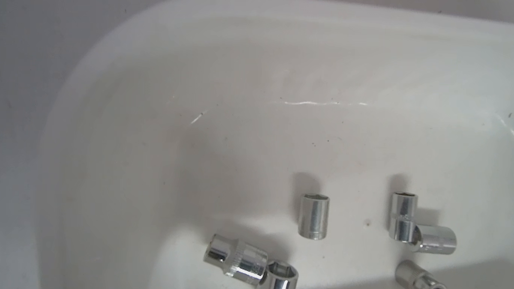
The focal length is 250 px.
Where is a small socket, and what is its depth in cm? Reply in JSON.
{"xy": [314, 202], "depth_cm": 13.7}
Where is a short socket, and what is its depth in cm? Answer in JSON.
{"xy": [242, 260], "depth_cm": 13.3}
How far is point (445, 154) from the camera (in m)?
0.161
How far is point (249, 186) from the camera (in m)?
0.138
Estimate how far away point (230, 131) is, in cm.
13.2
